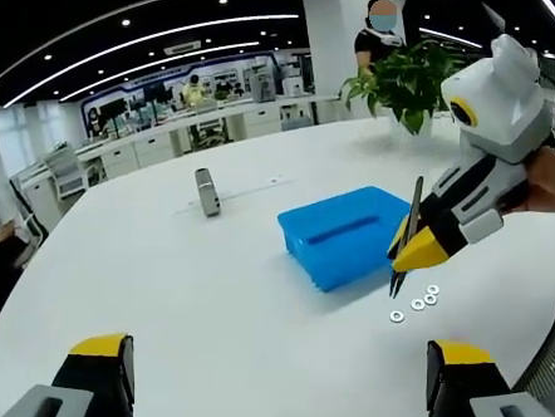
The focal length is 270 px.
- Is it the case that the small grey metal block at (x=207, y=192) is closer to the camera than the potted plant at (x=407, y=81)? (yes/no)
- Yes.
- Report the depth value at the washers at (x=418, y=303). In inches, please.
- 9.8 inches.
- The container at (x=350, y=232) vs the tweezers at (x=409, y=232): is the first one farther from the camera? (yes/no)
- Yes.
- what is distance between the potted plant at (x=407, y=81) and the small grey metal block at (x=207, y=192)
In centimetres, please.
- 56.4 centimetres.
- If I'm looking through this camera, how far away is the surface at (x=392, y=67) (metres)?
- 0.626 metres.
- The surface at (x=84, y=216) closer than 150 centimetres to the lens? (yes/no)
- Yes.
